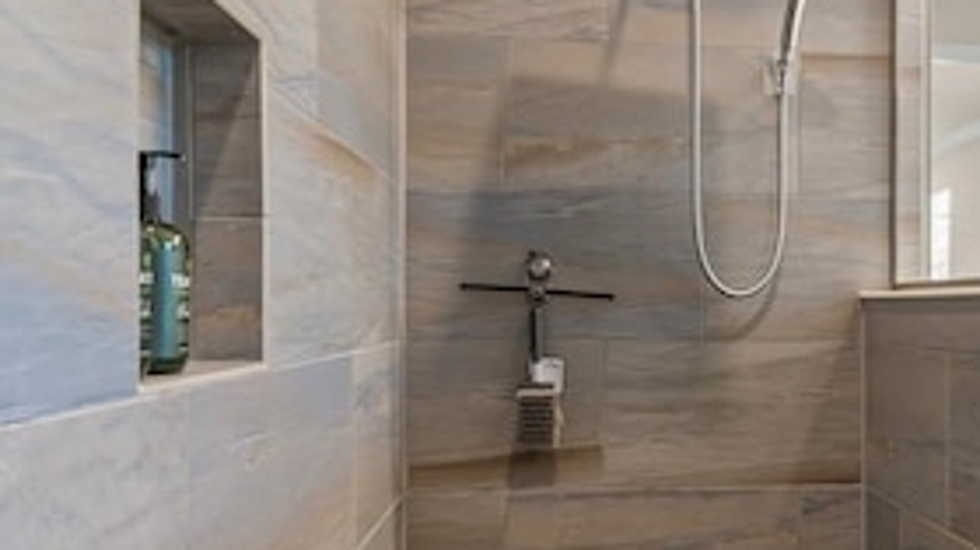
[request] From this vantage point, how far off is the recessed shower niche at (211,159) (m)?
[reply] 1.04 meters.
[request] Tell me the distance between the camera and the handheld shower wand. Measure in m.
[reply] 1.84 meters.
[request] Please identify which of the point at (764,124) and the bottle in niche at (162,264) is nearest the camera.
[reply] The bottle in niche at (162,264).
